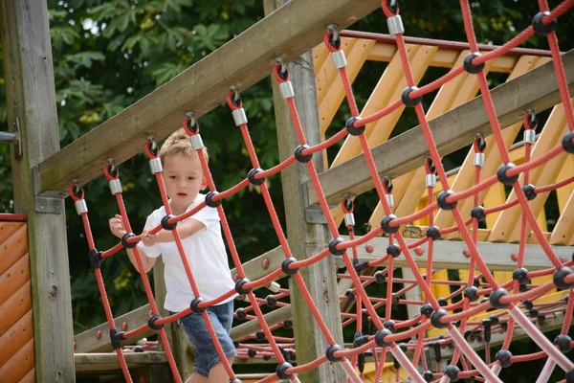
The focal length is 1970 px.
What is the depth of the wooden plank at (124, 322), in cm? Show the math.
Endpoints: (74, 351), (147, 319)
True size ≈ 38.5 cm
Size in the image = sqrt((147 - 74)^2 + (351 - 319)^2) = 80 px
Distance from the camera = focal length * true size / size in the image = 1970 * 38.5 / 80 = 948.1 cm
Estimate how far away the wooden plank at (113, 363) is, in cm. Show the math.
Endpoints: (74, 363), (167, 360)
True size ≈ 33.9 cm
Size in the image = sqrt((167 - 74)^2 + (363 - 360)^2) = 93 px
Distance from the camera = focal length * true size / size in the image = 1970 * 33.9 / 93 = 718.1 cm
